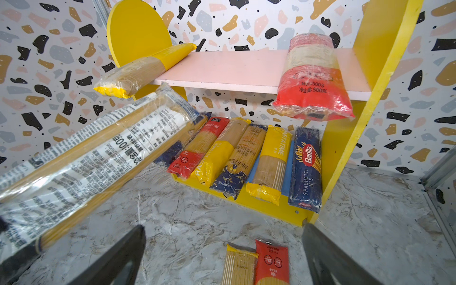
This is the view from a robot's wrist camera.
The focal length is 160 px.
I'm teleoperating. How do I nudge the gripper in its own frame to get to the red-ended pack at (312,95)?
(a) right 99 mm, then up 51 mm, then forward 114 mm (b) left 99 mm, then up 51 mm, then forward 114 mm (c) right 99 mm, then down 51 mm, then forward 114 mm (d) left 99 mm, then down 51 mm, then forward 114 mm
a
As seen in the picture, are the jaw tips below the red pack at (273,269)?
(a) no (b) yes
a
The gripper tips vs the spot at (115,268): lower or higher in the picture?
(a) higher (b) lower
a
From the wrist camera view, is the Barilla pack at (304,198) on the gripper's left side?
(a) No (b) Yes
a
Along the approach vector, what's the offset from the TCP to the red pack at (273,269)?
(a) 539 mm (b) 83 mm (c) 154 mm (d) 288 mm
c
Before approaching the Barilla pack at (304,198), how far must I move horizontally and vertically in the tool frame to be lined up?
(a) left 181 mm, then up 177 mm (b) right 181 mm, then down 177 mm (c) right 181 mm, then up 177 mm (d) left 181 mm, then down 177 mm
b
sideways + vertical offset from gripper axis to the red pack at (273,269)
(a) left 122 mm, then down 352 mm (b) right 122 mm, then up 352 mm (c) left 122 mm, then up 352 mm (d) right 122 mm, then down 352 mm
d
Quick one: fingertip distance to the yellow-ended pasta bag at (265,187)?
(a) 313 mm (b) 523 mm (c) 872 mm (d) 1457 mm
a
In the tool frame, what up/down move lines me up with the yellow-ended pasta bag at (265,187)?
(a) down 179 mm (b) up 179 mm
a
